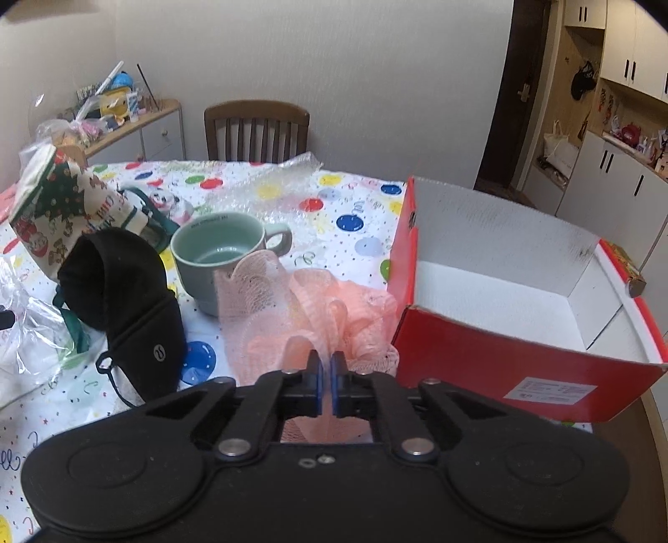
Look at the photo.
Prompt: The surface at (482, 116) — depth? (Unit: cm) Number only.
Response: 100

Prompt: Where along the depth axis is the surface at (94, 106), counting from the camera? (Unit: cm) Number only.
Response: 69

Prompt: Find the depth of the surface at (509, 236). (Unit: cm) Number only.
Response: 33

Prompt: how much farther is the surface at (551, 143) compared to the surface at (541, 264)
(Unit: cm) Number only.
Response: 171

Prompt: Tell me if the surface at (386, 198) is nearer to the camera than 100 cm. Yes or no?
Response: Yes

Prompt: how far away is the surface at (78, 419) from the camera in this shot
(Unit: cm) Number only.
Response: 18

